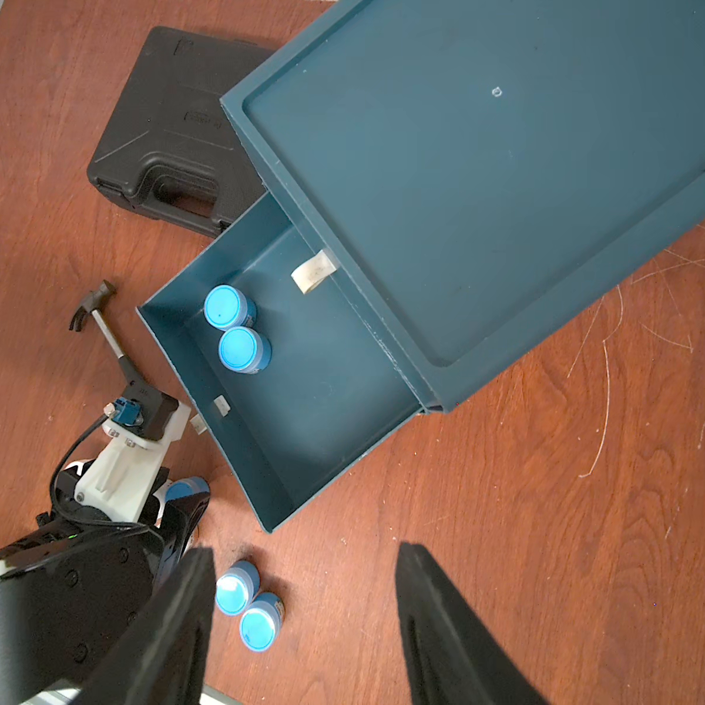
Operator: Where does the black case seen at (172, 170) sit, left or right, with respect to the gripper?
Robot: left
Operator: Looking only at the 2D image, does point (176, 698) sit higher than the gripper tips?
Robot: no
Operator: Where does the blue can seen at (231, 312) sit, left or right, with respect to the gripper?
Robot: left
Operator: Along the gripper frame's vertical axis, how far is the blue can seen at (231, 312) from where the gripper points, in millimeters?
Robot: down 33 millimeters
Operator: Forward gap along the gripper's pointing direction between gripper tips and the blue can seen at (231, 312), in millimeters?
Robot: approximately 241 millimeters
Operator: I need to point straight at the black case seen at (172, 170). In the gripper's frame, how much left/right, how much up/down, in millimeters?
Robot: left 145 millimeters, then up 60 millimeters
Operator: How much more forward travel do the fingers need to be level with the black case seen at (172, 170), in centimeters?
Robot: approximately 37.0 centimeters
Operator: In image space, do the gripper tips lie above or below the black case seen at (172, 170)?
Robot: below
